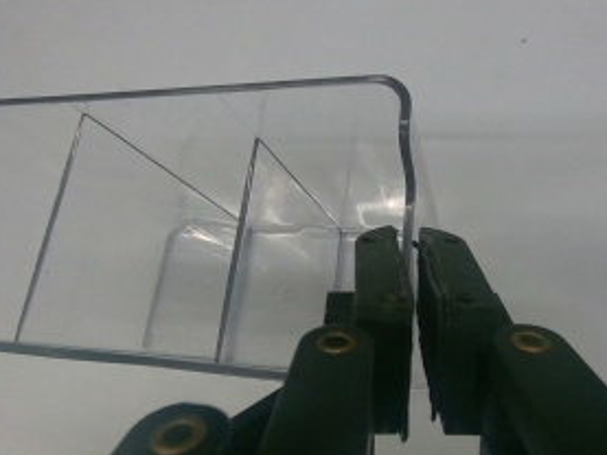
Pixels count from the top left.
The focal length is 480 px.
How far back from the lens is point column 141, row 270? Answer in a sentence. By my estimate, point column 141, row 270 is 8.8 inches from the camera.
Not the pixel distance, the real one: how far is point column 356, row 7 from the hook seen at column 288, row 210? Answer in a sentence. This photo doesn't show any hook.
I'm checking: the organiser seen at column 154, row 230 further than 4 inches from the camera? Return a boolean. True
